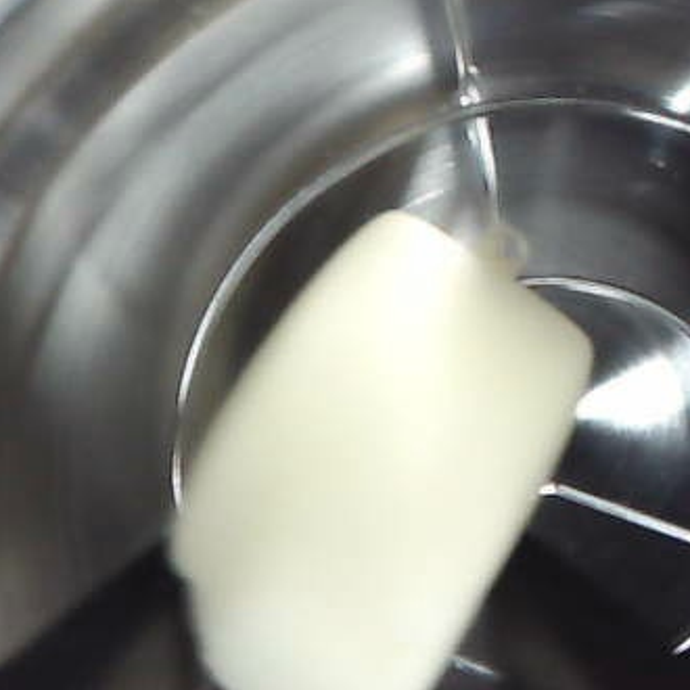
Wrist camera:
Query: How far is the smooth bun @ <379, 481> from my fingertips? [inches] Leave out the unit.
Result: 1.1
